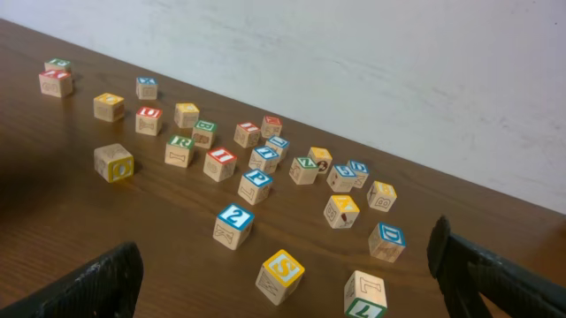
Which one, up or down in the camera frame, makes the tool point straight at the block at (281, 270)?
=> Down
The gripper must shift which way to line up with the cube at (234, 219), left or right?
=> Left
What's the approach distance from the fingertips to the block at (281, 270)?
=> Roughly 12 centimetres
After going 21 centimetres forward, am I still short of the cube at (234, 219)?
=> No
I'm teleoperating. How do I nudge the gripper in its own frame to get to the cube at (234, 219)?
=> Left by 5 centimetres; down by 11 centimetres; forward by 16 centimetres
